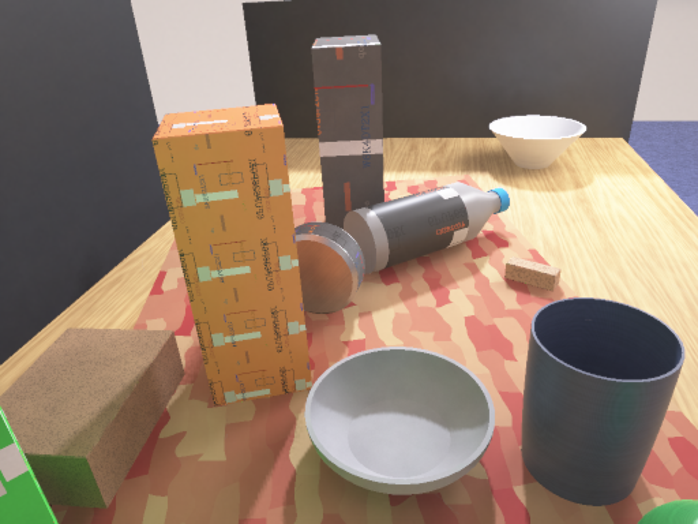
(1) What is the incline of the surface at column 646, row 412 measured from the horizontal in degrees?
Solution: 89°
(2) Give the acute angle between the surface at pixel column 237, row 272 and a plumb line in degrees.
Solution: 0°
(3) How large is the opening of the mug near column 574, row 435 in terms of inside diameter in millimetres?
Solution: 75 millimetres
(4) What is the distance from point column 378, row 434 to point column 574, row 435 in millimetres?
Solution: 130 millimetres
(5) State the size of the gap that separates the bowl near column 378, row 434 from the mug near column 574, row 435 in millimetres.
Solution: 17 millimetres
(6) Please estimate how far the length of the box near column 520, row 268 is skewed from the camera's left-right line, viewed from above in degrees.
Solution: 37°
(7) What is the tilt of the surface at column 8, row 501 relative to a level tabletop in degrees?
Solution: 90°
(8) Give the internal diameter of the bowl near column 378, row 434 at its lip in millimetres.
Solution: 117 millimetres
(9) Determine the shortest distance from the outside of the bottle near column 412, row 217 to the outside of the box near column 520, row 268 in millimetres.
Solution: 59 millimetres
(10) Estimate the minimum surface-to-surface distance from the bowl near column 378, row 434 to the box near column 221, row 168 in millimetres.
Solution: 21 millimetres
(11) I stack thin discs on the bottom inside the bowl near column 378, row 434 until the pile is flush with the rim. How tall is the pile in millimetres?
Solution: 28 millimetres
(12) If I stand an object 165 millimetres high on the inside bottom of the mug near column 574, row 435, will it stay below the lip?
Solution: no
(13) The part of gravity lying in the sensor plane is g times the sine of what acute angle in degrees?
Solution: 62°
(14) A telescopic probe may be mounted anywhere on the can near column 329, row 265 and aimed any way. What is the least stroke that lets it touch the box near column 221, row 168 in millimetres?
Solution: 38 millimetres
